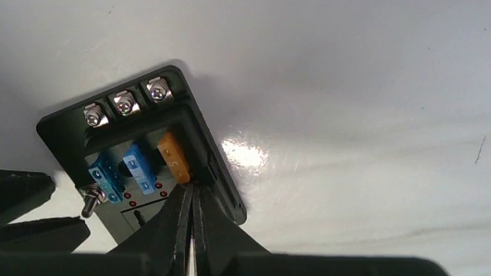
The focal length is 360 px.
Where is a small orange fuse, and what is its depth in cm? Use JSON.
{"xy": [168, 146], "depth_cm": 13.5}
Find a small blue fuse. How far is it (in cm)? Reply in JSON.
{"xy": [137, 164], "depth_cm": 13.9}
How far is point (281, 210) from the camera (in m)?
0.181
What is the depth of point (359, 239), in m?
0.187
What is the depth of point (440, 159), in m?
0.160
